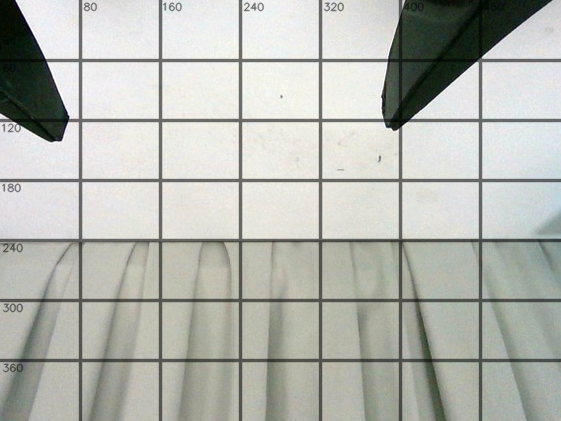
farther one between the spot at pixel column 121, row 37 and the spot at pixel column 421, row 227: the spot at pixel column 421, row 227
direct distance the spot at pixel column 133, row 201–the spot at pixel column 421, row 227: 48.3cm
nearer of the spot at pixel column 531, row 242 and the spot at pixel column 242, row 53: the spot at pixel column 242, row 53
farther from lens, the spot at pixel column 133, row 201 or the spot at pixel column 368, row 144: the spot at pixel column 133, row 201
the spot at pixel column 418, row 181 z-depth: 56.6cm
